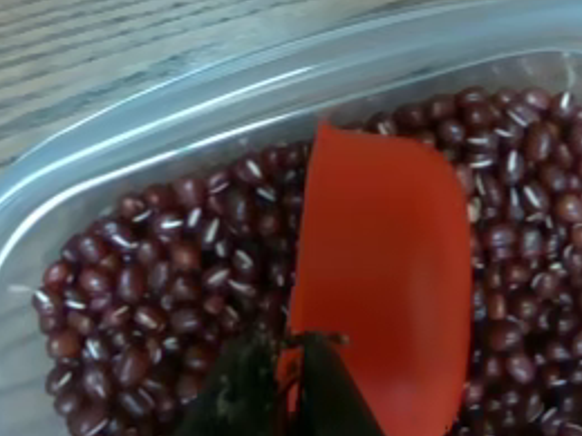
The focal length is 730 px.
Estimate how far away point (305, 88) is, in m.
0.128
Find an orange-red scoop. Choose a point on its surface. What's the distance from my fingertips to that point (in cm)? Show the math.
Where the fingertips would meet: pixel (297, 379), depth ≈ 9.5 cm
Orange-red scoop: pixel (381, 271), depth ≈ 12.0 cm
Ahead = object depth − fingertip depth = 12.0 − 9.5 = 2.5 cm
Right of the fingertips ≈ 1.4 cm
Down from the fingertips ≈ -0.9 cm
Straight-line distance = √(ahead² + right² + down²) = √(2.5² + 1.4² + (-0.9)²) = 3.0 cm
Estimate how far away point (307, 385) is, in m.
0.078
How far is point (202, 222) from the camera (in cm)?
15.6
